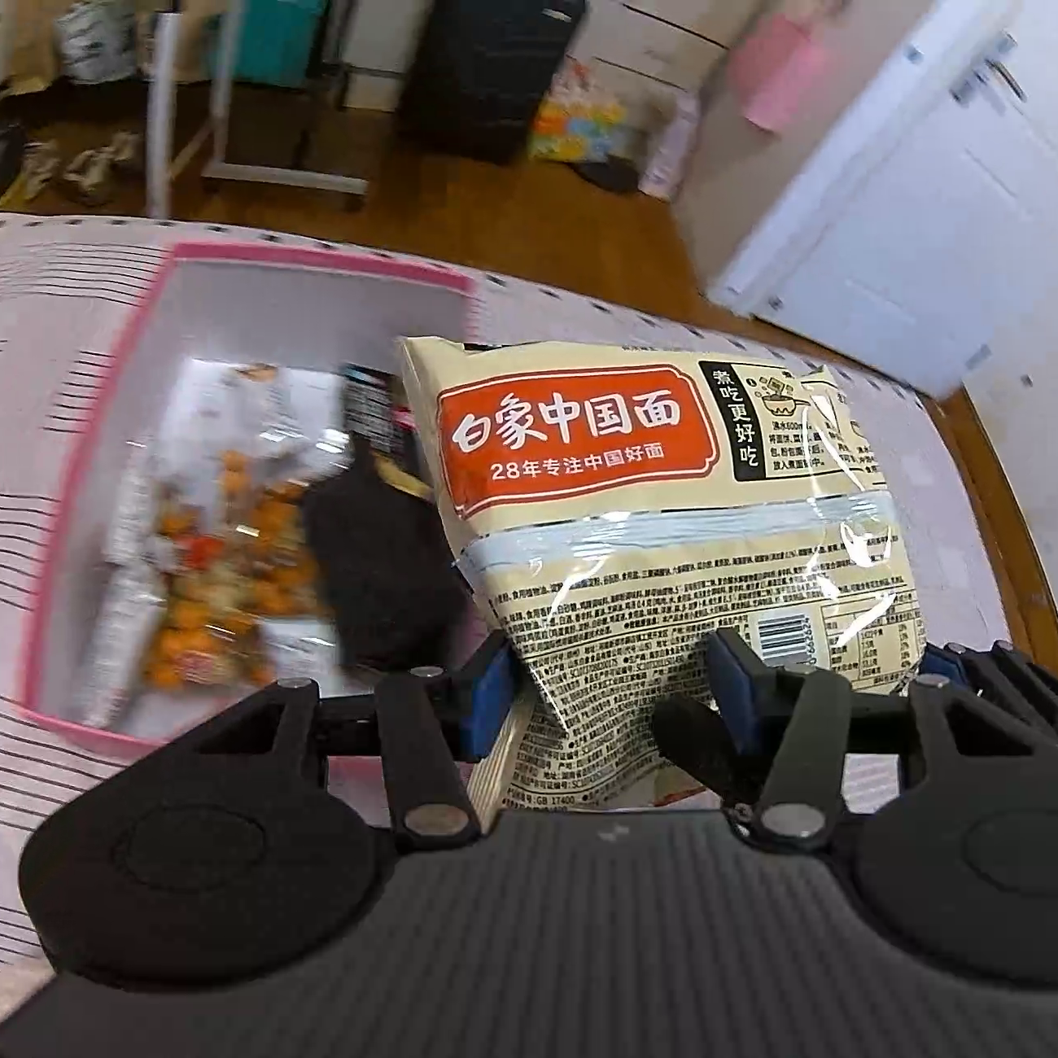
the red label depth estimate: 15.4cm
the red label measured length: 7.4cm
